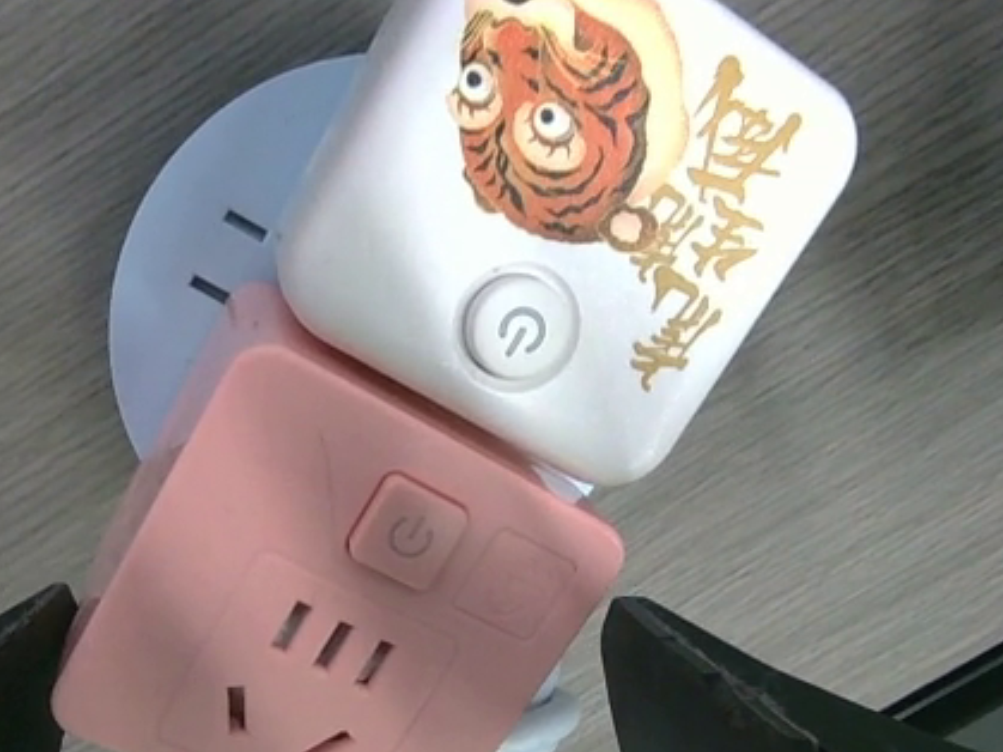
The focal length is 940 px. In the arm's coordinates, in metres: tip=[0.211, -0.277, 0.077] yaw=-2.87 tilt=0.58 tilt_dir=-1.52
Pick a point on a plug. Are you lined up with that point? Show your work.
Plug: pixel (573, 173)
Spot straight below the gripper: (349, 611)
Error right in the image ≈ 0.022 m
Error up in the image ≈ 0.065 m
Image right, in the arm's axes = (cos(yaw), sin(yaw)) = (cos(-2.87), sin(-2.87)) = (-0.963, -0.268)
Image up, in the arm's axes = (-sin(yaw), cos(yaw)) = (0.268, -0.963)
Move = error right × image right + error up × image up = 0.022 × (-0.963, -0.268) + 0.065 × (0.268, -0.963) = (-0.004, -0.068) m
New position = tip + move = (0.211, -0.277) + (-0.004, -0.068) = (0.207, -0.345) m
Length of the move = √((-0.004)² + (-0.068)²) = 0.068 m
Lined up (within 0.02 m)? 0.068 ≥ 0.02, so no
